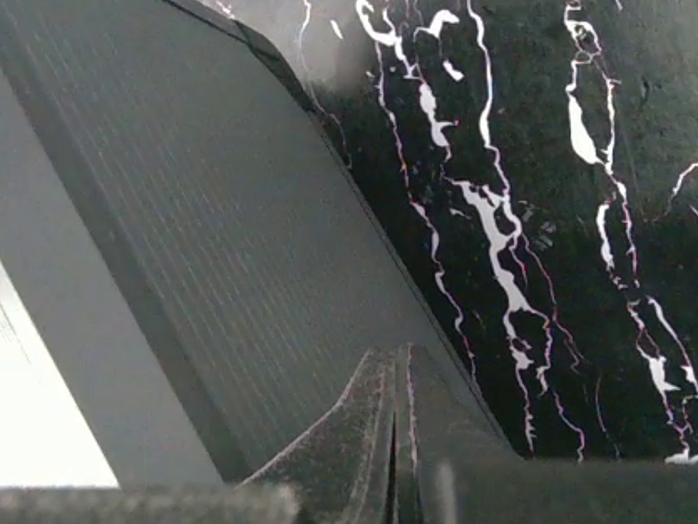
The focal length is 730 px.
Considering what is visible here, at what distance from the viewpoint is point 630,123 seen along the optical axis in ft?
0.85

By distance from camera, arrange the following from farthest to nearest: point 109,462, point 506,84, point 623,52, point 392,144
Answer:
point 392,144 → point 506,84 → point 623,52 → point 109,462

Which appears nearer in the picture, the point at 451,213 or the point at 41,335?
the point at 41,335

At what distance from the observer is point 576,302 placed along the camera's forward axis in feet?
0.98

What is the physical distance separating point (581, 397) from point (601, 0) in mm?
165

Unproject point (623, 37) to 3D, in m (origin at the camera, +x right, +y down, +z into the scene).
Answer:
(0.098, -0.080, 0.251)

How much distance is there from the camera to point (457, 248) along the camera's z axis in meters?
0.34

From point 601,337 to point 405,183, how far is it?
11.5cm

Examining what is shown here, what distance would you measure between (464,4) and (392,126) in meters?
0.07

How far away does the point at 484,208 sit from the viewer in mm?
317

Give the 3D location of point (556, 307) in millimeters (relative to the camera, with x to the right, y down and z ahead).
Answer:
(90, 19, 307)

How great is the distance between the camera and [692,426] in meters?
0.28

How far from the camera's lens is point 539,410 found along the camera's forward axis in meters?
0.33

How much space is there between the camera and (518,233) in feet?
1.01

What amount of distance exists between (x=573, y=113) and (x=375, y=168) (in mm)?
111

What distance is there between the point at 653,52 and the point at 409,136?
0.394 feet

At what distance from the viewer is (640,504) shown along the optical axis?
1.26 inches

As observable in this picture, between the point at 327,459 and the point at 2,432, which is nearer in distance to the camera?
the point at 327,459

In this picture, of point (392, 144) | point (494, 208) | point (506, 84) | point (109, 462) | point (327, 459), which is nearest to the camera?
point (327, 459)

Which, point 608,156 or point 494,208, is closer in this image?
point 608,156

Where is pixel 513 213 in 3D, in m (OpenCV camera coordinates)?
(0.071, -0.021, 0.308)

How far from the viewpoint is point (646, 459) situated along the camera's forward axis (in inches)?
11.74
